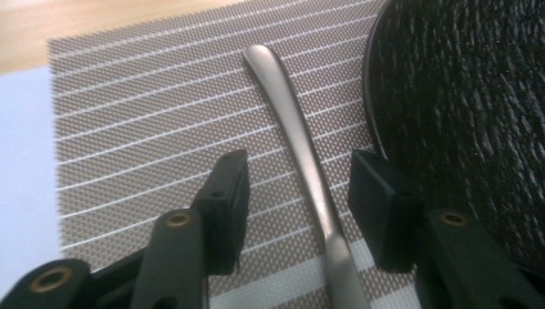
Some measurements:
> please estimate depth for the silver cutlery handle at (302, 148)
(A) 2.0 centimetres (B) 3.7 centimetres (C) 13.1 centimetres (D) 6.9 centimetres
C
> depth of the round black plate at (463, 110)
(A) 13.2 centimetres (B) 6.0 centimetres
A
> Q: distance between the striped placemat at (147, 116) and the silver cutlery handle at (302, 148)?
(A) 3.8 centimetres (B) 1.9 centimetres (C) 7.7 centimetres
C
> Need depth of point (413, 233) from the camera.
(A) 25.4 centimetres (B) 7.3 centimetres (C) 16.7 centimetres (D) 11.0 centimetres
B
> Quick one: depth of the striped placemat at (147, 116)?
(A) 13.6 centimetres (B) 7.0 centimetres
A
